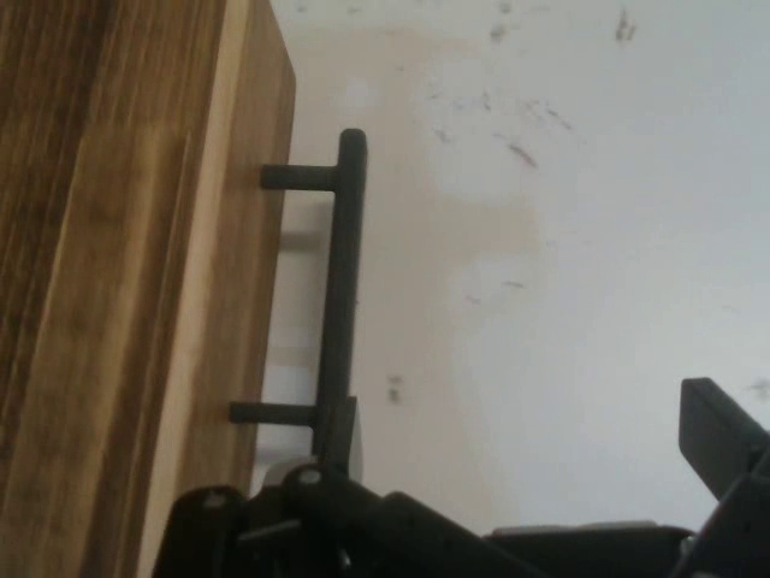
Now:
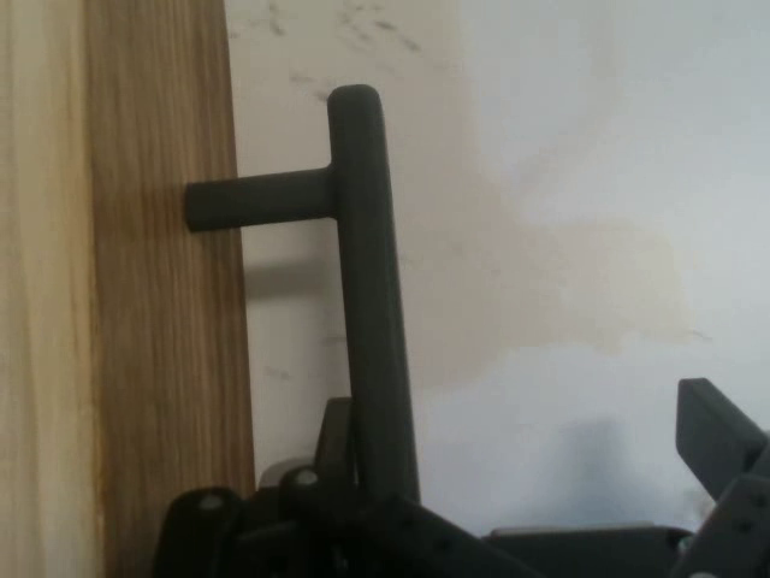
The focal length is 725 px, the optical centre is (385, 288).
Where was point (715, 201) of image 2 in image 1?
[747, 237]
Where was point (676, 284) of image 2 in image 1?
[720, 280]
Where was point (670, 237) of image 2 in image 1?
[719, 253]
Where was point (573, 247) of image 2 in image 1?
[659, 251]
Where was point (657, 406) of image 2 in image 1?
[702, 347]
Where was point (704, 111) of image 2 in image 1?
[745, 186]
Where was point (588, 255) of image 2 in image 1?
[668, 257]
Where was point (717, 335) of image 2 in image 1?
[742, 311]
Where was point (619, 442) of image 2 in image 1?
[676, 364]
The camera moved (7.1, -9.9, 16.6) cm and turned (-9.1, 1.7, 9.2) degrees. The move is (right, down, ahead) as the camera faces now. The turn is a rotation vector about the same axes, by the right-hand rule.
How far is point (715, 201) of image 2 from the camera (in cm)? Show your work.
Match in image 1: (747, 237)
Lens distortion: small
Corrected for the turn = (747, 237) rotated by (9.1, -1.7, -9.2) degrees = (709, 64)
Shift in y = 64 - 201 = -137 px
Pixels from centre = 64 - 288 = -224 px
Depth = (focal length × move down - pixels from centre × move ahead) / shift = (725 × (-9.9) - (-224) × 16.6) / (-137) = (-7177.5 - (-3718.4)) / (-137) = -3459.1 / (-137) = 25.2 cm
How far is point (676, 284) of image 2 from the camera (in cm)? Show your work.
Match in image 1: (720, 280)
Lens distortion: small
Corrected for the turn = (720, 280) rotated by (9.1, -1.7, -9.2) degrees = (686, 112)
Shift in y = 112 - 284 = -172 px
Pixels from centre = 112 - 288 = -176 px
Depth = (focal length × move down - pixels from centre × move ahead) / shift = (725 × (-9.9) - (-176) × 16.6) / (-172) = (-7177.5 - (-2921.6)) / (-172) = -4255.9 / (-172) = 24.7 cm
